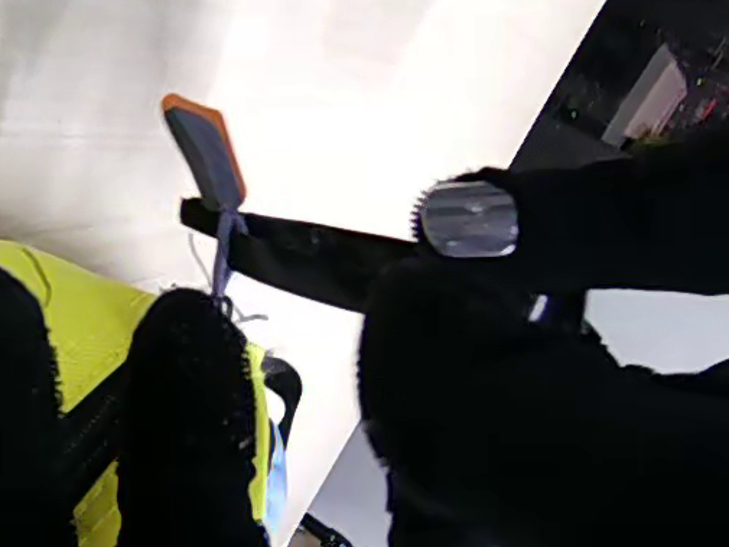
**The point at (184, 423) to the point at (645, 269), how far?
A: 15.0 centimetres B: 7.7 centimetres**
B

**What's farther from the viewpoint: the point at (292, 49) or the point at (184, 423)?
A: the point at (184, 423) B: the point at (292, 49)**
B

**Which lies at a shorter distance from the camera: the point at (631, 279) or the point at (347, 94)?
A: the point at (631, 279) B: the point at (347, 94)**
A

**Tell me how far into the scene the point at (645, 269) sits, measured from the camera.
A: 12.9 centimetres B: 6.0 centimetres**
A

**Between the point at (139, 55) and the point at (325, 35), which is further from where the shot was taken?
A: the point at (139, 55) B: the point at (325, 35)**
B

